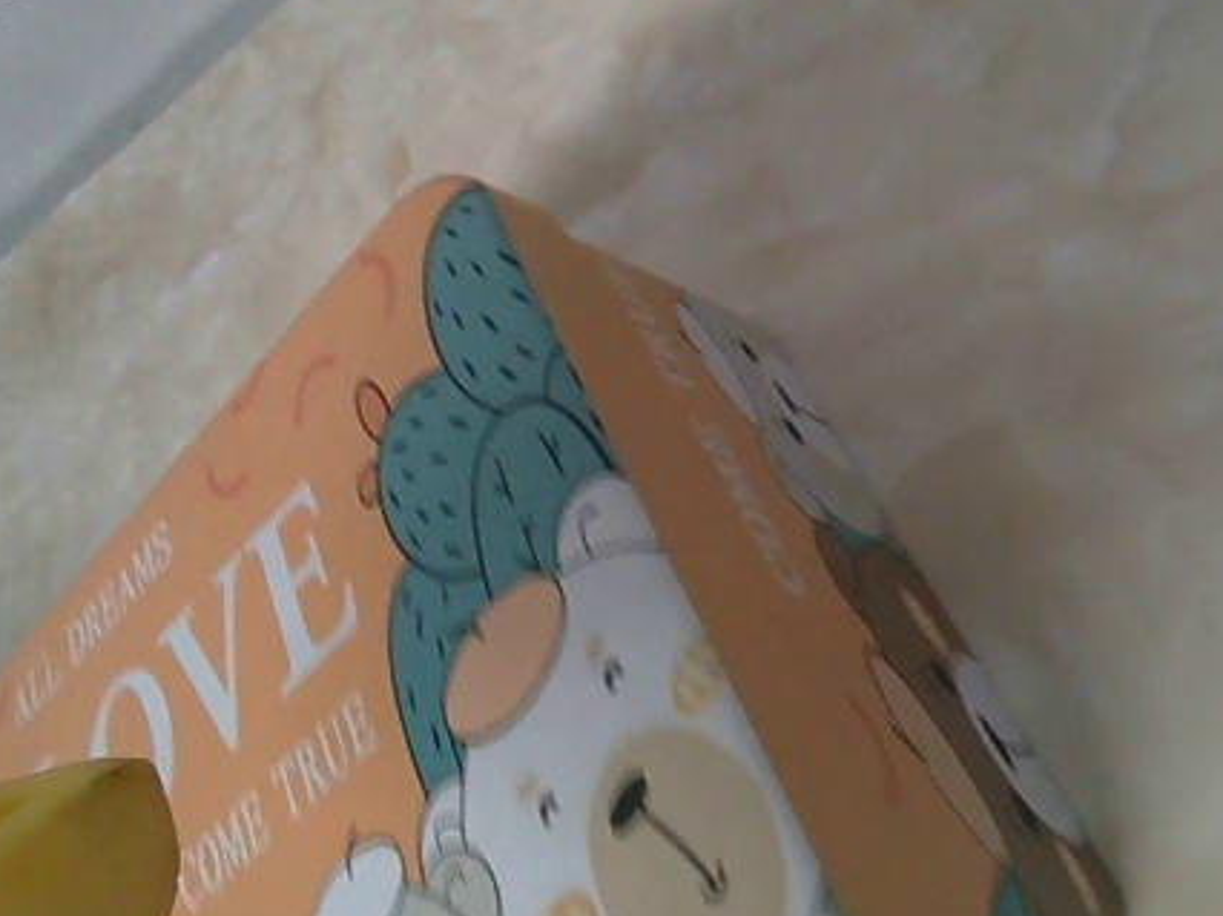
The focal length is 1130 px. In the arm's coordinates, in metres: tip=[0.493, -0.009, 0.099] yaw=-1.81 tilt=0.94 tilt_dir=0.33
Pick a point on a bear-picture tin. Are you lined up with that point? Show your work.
Bear-picture tin: pixel (541, 679)
Going straight down, the gripper lands at: (859, 803)
Gap right in the picture ≈ -0.035 m
Gap up in the picture ≈ 0.012 m
Picture right, in the arm's axes = (cos(yaw), sin(yaw)) = (cos(-1.81), sin(-1.81)) = (-0.237, -0.972)
Picture up, in the arm's axes = (-sin(yaw), cos(yaw)) = (0.972, -0.237)
Move = gap right × picture right + gap up × picture up = -0.035 × (-0.237, -0.972) + 0.012 × (0.972, -0.237) = (0.020, 0.031) m
Goal = tip + move = (0.493, -0.009) + (0.020, 0.031) = (0.513, 0.022) m
Distance to move = √(0.020² + 0.031²) = 0.037 m
Lined up (within 0.02 m)? 0.037 ≥ 0.02, so no
